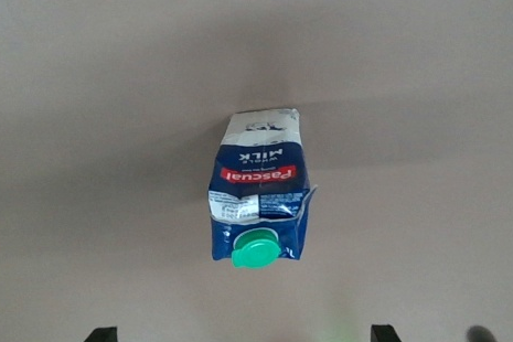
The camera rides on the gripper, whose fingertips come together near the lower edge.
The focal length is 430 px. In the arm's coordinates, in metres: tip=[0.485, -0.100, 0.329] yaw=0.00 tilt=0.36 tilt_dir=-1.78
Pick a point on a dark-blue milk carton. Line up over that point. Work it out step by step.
Dark-blue milk carton: pixel (259, 186)
Going straight down, the gripper lands at: (283, 94)
Gap right in the image ≈ -0.008 m
Gap up in the image ≈ -0.016 m
Image right, in the arm's axes = (cos(yaw), sin(yaw)) = (cos(0.00), sin(0.00)) = (1.000, 0.000)
Image up, in the arm's axes = (-sin(yaw), cos(yaw)) = (0.000, 1.000)
Move = gap right × image right + gap up × image up = -0.008 × (1.000, 0.000) + (-0.016) × (0.000, 1.000) = (-0.008, -0.016) m
Target = tip + move = (0.485, -0.100) + (-0.008, -0.016) = (0.477, -0.116) m
Distance to move = √((-0.008)² + (-0.016)²) = 0.018 m
Lined up to begin with (within 0.02 m)? 0.018 < 0.02, so yes
